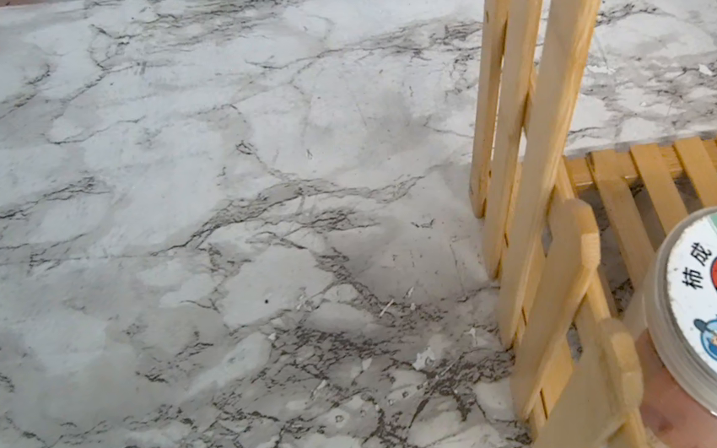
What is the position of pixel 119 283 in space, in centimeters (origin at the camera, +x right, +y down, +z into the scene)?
(-12.3, 2.9, 35.6)

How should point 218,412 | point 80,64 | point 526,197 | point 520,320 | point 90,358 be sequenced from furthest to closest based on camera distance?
point 80,64 → point 90,358 → point 218,412 → point 520,320 → point 526,197

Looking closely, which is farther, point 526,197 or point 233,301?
point 233,301

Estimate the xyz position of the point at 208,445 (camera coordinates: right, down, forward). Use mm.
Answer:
(-66, 98, 307)

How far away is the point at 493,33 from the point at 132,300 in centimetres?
23.8

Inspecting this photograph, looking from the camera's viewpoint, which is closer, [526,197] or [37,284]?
[526,197]

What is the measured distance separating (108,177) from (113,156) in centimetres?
1.5

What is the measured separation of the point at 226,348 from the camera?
0.329 metres

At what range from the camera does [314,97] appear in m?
0.406

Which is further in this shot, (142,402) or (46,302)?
(46,302)

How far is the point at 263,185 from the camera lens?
0.376 m

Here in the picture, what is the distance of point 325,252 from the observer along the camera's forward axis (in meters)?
0.348

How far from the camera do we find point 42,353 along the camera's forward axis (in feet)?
1.122

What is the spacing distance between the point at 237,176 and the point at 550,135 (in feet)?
0.825

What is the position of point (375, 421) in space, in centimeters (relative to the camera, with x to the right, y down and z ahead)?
(1.2, 9.2, 29.9)

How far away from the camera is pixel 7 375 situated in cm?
33.9

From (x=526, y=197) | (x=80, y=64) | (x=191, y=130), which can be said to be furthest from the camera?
(x=80, y=64)

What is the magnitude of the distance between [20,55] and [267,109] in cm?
17.6

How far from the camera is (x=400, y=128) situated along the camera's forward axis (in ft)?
1.264

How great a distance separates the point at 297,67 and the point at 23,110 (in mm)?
170

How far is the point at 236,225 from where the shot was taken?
1.194 feet

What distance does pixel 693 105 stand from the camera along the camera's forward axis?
0.364m
